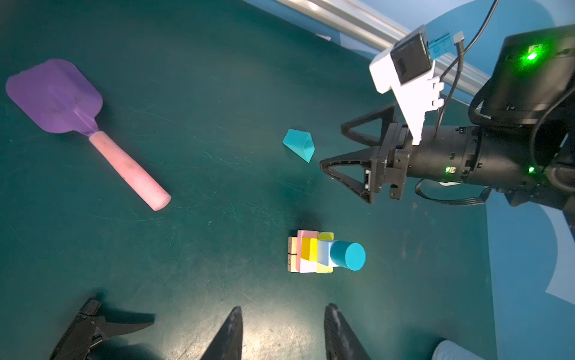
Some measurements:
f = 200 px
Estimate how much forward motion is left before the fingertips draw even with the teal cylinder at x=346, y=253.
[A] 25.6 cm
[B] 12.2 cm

B

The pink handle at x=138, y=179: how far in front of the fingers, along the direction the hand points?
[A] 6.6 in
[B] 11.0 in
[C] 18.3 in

A

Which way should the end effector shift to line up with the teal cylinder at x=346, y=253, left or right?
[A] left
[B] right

B

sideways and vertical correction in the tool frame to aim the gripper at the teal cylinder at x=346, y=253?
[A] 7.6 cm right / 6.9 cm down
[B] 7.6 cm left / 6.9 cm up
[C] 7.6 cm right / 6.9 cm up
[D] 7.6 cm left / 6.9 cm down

A

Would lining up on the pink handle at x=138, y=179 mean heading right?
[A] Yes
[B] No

B

